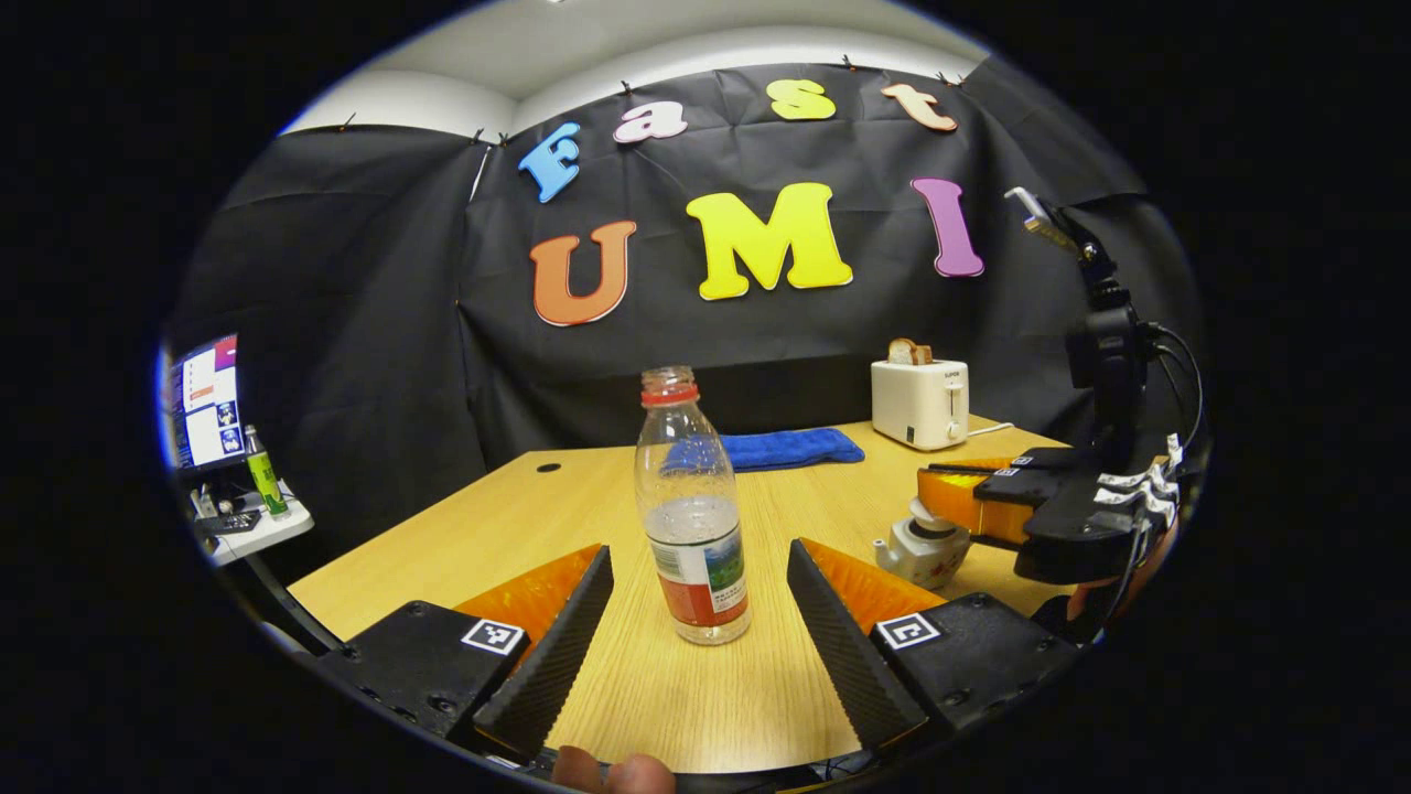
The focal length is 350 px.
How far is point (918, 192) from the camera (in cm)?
58.1
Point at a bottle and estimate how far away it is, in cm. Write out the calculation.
Position in the image: (691, 510)
Edge pixels: (639, 512), (737, 501)
Size in pixels = sqrt((737 - 639)^2 + (512 - 501)^2) = 99 px
Real size: about 5.1 cm
Depth = focal length * real size / size in pixels = 350 * 5.1 / 99 = 18.0 cm
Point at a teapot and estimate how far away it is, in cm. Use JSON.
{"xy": [924, 549], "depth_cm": 17.7}
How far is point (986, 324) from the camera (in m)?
0.59
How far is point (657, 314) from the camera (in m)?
0.72
